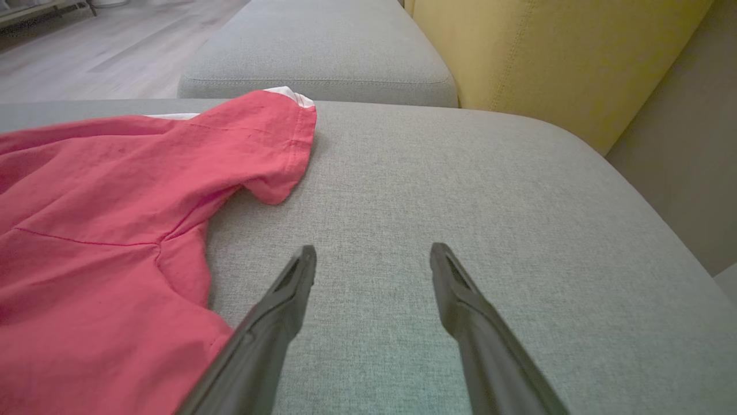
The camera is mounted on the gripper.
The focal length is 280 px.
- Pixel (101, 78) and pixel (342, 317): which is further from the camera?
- Pixel (101, 78) is the farther one.
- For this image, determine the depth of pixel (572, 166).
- Roughly 31 centimeters from the viewpoint.
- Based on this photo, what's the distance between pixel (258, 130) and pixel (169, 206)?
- Roughly 10 centimeters.
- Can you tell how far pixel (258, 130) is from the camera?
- It's 24 centimeters away.
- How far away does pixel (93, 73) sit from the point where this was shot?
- About 131 centimeters.
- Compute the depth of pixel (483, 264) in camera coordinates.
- Roughly 20 centimeters from the viewpoint.
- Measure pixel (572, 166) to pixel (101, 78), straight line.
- Close to 190 centimeters.
